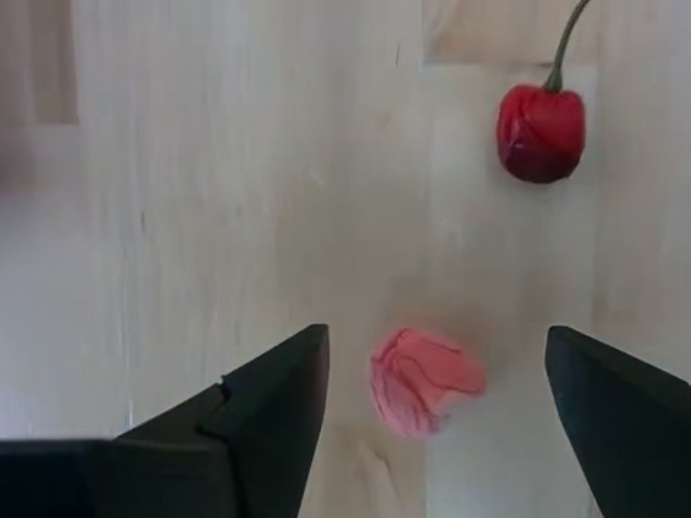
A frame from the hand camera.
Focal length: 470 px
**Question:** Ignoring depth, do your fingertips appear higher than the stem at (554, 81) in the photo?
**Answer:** No.

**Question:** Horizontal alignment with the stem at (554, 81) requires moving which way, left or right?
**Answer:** Right.

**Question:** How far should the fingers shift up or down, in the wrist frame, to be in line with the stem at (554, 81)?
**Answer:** 5.9 cm up.

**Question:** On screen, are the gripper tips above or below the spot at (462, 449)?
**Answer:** Above.

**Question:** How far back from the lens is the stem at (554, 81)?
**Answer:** ~11.6 cm.

